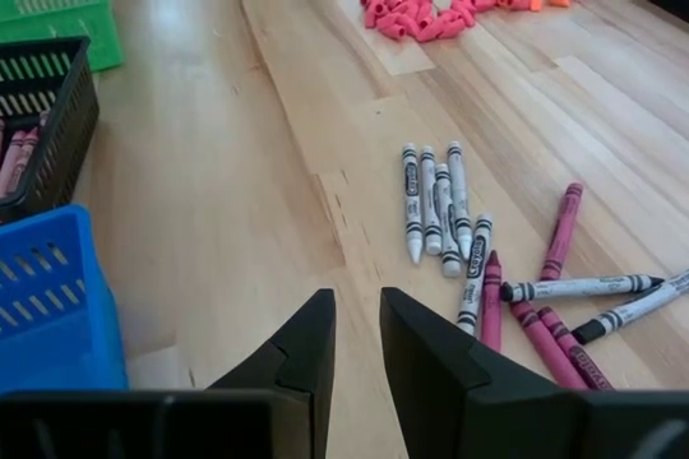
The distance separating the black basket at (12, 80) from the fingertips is 31 cm.
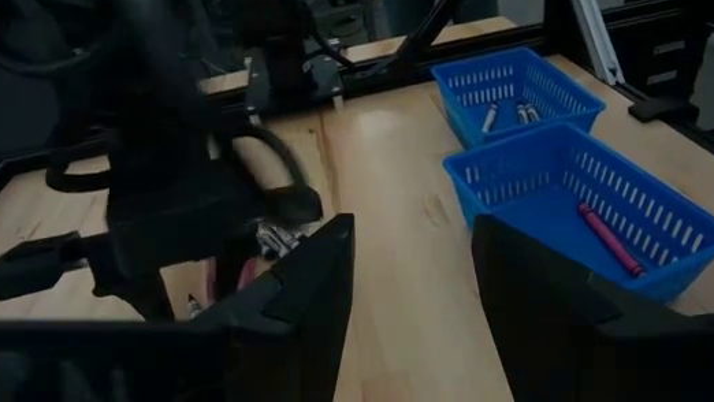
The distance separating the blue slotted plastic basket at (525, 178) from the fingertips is 28 cm.
